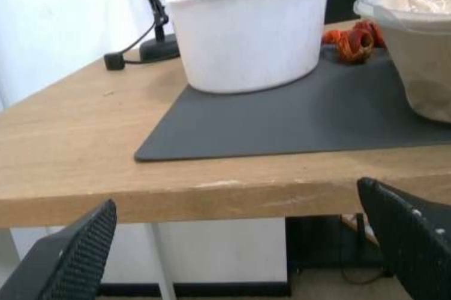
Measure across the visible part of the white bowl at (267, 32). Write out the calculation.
True span ≈ 17.7 cm
Edge pixels: (179, 49), (323, 22)
Span in pixels = √((323 − 179)² + (49 − 22)²) = 147 px
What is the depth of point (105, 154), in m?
0.279
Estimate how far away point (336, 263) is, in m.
1.093
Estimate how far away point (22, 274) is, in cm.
7.9
